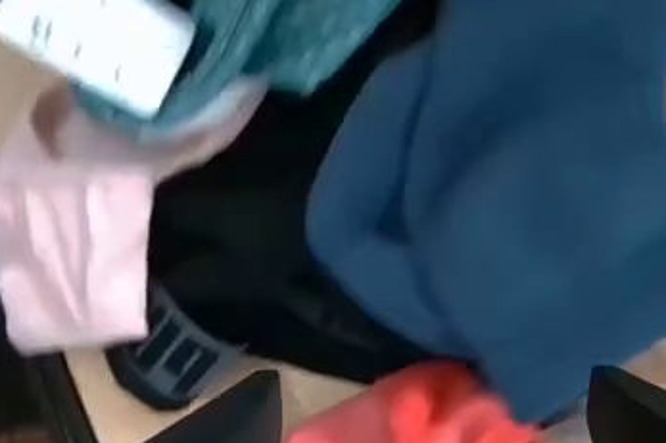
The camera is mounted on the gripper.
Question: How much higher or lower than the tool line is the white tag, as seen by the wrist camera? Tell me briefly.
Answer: That's 0.066m up, gripper frame.

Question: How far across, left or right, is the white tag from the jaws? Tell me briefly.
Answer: I'd say 0.105m left.

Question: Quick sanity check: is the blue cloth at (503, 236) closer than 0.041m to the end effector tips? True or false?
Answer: false

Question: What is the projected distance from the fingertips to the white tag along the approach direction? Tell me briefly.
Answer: 0.114m more.

